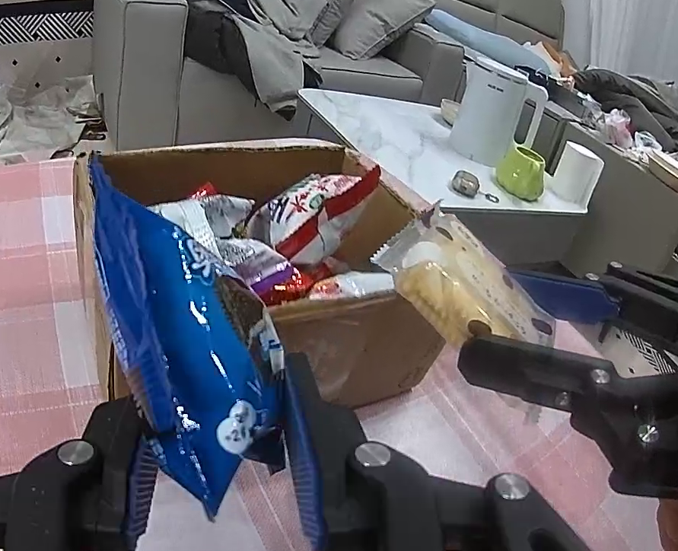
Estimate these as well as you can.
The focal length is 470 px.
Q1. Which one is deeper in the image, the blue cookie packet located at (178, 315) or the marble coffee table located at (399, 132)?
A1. The marble coffee table is more distant.

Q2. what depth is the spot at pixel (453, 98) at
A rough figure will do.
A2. Approximately 2.05 meters.

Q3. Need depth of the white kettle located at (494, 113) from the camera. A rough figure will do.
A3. I'd say 1.05 meters.

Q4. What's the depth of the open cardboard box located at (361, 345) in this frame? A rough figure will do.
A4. 0.26 meters.

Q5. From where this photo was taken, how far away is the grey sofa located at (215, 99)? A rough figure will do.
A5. 1.49 meters, roughly.

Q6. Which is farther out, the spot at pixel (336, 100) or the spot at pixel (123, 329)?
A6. The spot at pixel (336, 100) is farther.

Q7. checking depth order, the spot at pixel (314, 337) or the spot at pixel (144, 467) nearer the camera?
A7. The spot at pixel (144, 467) is closest.

